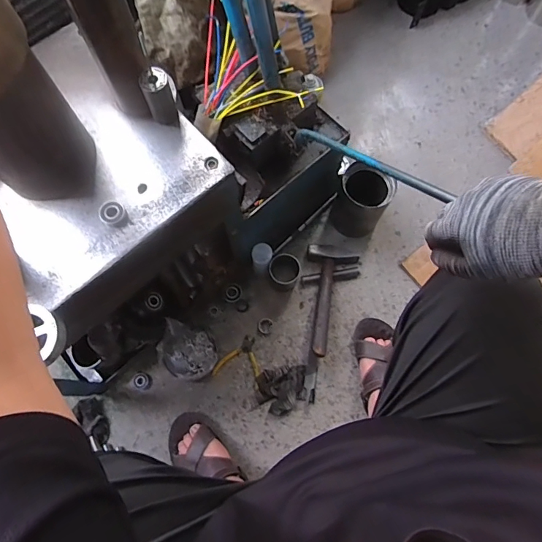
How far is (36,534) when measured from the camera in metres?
0.169

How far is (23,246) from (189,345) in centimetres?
42.7

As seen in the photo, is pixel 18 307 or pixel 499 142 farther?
pixel 499 142

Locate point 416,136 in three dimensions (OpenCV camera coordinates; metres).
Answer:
(0.402, -0.372, 1.124)

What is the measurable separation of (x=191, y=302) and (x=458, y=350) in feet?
1.934

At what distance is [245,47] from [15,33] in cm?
33.3

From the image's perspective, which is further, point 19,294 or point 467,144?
point 467,144

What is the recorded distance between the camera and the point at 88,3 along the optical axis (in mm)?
442

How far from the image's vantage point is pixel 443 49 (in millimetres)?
1215

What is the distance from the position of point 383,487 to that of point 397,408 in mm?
191

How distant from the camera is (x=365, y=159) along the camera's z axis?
544 mm

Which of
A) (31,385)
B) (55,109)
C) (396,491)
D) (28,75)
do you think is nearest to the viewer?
(31,385)

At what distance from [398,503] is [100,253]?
0.452m

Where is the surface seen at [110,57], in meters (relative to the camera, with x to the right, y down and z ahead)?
(-0.200, -0.266, 0.508)

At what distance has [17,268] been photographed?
24.7 centimetres

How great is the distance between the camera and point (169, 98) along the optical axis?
0.574 meters

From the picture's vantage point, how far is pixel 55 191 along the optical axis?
554 millimetres

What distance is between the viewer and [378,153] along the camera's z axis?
1107mm

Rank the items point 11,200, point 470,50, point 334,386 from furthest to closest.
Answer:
point 470,50 > point 334,386 > point 11,200

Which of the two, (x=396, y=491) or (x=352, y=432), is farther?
(x=352, y=432)

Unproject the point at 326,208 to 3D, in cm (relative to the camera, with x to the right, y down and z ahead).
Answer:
(14.3, -16.0, 104.3)

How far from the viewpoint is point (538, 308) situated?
19.32 inches

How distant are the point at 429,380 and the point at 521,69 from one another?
1.138 m
